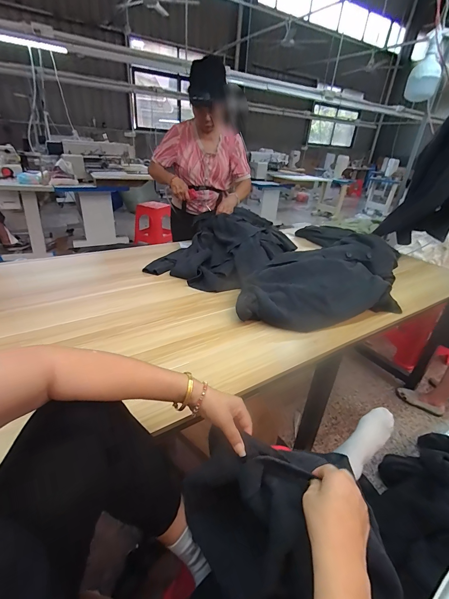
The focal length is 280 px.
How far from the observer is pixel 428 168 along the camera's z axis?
3.946 feet

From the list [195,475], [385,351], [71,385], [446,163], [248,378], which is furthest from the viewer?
[385,351]

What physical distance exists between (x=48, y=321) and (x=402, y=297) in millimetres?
1212

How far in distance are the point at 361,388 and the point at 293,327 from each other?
3.328 ft

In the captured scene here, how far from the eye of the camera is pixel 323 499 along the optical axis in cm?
33.6

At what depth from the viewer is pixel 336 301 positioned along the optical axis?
90.6 centimetres

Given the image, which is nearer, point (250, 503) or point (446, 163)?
point (250, 503)

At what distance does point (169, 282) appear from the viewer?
3.454ft

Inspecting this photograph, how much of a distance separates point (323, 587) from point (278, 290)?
69.9 centimetres

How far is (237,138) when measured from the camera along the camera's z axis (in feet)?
4.688

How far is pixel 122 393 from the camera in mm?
405

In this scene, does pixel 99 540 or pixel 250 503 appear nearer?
pixel 250 503

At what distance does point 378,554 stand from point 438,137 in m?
1.404

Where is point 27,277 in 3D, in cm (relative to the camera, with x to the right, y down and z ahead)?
(-69.3, -7.7, 99.6)

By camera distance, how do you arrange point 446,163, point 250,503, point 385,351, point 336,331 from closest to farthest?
point 250,503 < point 336,331 < point 446,163 < point 385,351

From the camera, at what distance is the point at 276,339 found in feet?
2.613

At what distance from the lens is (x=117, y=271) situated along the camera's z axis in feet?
3.599

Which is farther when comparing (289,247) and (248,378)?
(289,247)

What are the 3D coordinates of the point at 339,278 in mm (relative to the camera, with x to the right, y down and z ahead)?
(386, -69, 947)

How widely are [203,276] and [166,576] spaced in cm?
93.4

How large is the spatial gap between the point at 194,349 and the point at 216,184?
108.3 cm

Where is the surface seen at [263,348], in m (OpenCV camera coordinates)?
(0.103, 0.131, 0.752)

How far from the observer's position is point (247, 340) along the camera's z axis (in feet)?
2.571
